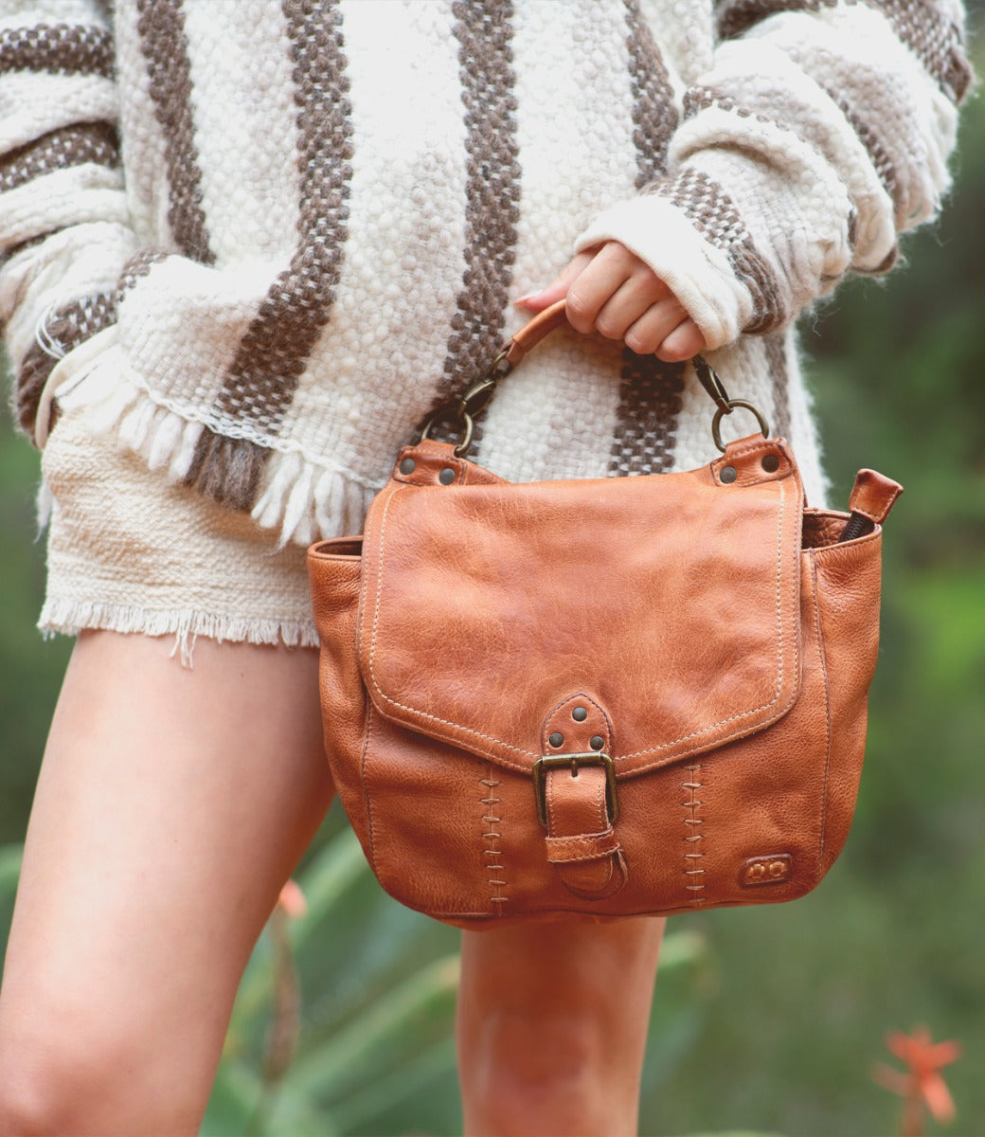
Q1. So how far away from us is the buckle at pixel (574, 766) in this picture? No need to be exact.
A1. 0.98 m

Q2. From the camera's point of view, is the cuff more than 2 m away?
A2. No

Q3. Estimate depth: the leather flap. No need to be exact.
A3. 1.00 m

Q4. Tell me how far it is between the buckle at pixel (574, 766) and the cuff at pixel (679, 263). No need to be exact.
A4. 0.26 m

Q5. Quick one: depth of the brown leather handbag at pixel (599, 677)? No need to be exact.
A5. 0.99 m

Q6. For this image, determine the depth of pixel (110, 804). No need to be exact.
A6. 1.02 m

